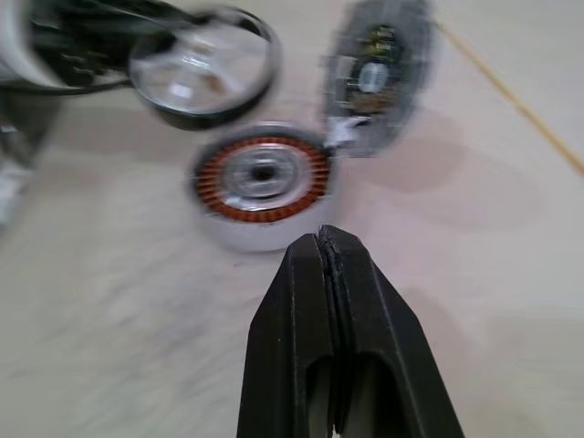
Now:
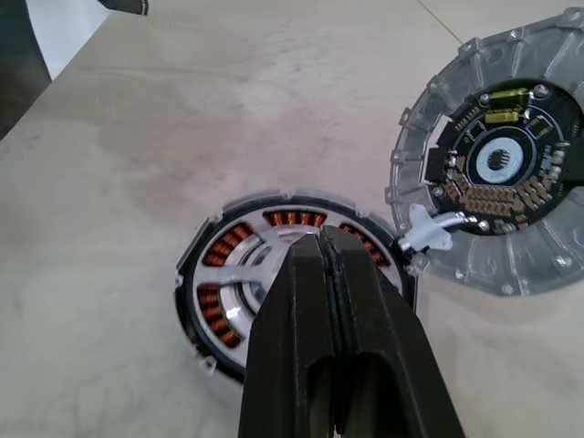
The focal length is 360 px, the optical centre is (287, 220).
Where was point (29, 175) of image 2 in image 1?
[77, 145]
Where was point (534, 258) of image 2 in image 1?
[382, 128]
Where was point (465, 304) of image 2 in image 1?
[379, 183]
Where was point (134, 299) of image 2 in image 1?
[161, 207]
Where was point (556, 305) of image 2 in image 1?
[442, 176]
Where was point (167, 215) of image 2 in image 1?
[176, 157]
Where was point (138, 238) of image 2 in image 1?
[158, 173]
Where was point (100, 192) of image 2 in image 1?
[128, 149]
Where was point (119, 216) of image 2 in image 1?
[144, 162]
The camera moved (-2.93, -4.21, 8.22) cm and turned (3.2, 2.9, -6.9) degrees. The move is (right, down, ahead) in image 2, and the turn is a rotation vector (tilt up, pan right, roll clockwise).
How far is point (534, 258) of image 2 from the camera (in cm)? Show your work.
In image 1: (382, 128)
Lens distortion: small
Without the rotation = (382, 128) rotated by (-3.2, -2.9, 6.9) degrees = (371, 161)
Shift in x = 371 - 534 = -163 px
Pixels from centre = 371 - 287 = 84 px
Depth = (focal length × move right - pixels from centre × move ahead) / shift = (360 × (-2.93) - 84 × 8.22) / (-163) = (-1054.8 - 690.48) / (-163) = -1745.28 / (-163) = 10.7 cm
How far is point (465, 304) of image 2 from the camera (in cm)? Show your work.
In image 1: (379, 183)
Lens distortion: small
Without the rotation = (379, 183) rotated by (-3.2, -2.9, 6.9) degrees = (362, 214)
Shift in x = 362 - 465 = -103 px
Pixels from centre = 362 - 287 = 75 px
Depth = (focal length × move right - pixels from centre × move ahead) / shift = (360 × (-2.93) - 75 × 8.22) / (-103) = (-1054.8 - 616.5) / (-103) = -1671.3 / (-103) = 16.2 cm
